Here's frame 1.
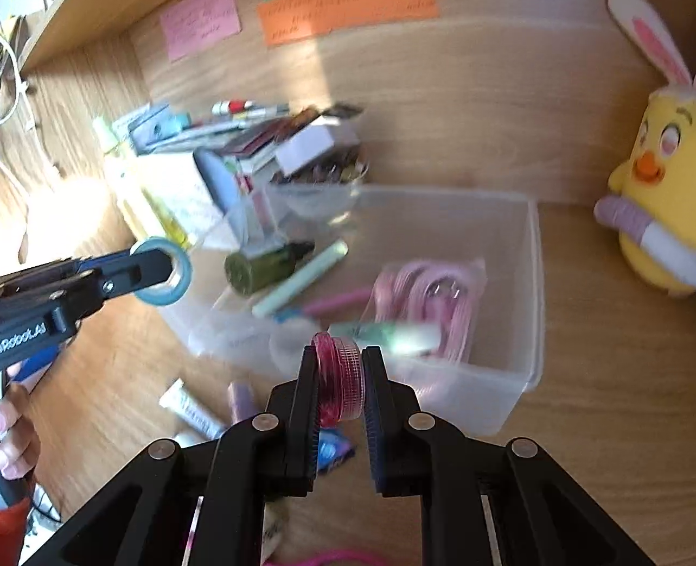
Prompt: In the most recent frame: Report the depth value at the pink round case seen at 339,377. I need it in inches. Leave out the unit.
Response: 4.6

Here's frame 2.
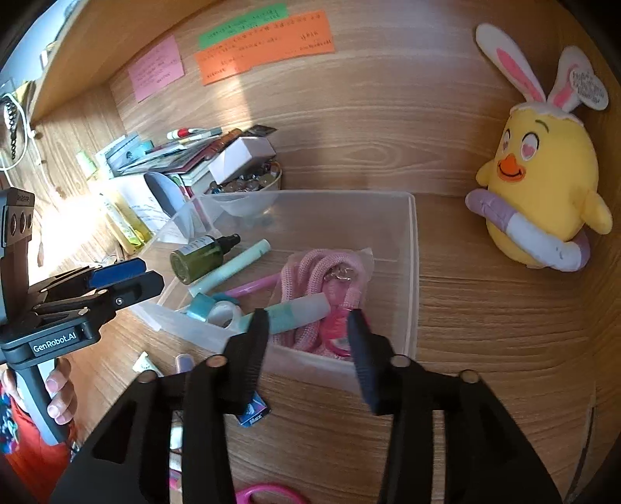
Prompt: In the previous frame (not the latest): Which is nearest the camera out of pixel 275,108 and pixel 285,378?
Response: pixel 285,378

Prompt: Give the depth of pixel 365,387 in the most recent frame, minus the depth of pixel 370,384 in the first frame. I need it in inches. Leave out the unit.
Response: -1.1

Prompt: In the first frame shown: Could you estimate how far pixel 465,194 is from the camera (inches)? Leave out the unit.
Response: 9.5

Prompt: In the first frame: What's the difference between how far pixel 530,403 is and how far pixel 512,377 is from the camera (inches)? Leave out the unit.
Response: 2.2

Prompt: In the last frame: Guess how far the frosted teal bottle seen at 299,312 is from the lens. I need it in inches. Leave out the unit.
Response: 6.8

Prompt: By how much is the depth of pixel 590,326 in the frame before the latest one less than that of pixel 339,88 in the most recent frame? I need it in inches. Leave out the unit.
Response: 1.5

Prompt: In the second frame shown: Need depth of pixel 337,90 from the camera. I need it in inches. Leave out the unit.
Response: 9.9

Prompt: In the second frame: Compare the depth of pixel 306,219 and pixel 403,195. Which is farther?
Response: pixel 306,219

